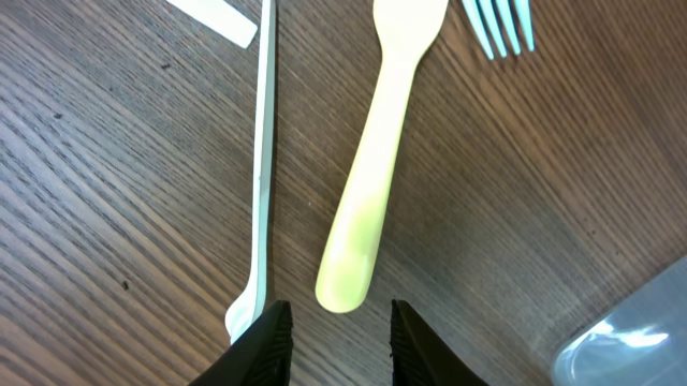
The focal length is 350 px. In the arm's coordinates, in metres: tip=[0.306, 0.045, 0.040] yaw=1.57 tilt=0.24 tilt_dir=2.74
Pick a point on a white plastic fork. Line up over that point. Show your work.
White plastic fork: pixel (509, 26)
Going straight down, the gripper lands at: (330, 248)
Error right in the picture ≈ 0.066 m
Error up in the picture ≈ 0.086 m
Picture right, in the arm's axes = (cos(yaw), sin(yaw)) = (cos(1.57), sin(1.57)) = (0.001, 1.000)
Picture up, in the arm's axes = (-sin(yaw), cos(yaw)) = (-1.000, 0.001)
Move = error right · picture right + error up · picture up = 0.066 · (0.001, 1.000) + 0.086 · (-1.000, 0.001) = (-0.086, 0.066) m
New position = tip + move = (0.306, 0.045) + (-0.086, 0.066) = (0.220, 0.111) m
Distance to move = √((-0.086)² + 0.066²) = 0.108 m
Lined up to begin with (within 0.02 m)? 0.108 ≥ 0.02, so no
